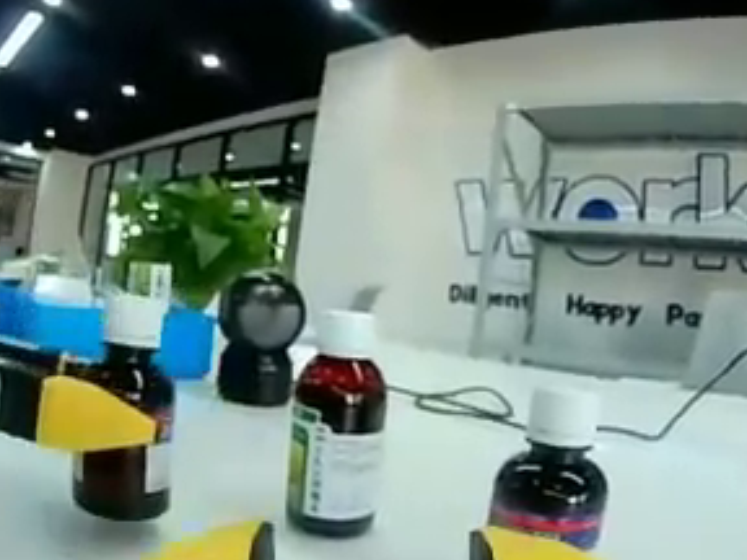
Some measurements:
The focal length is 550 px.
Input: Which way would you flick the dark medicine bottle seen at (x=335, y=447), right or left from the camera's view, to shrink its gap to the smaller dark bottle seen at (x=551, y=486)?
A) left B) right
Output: B
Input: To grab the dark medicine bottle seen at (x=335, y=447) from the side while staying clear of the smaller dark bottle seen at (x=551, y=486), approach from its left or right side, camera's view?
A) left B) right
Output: A
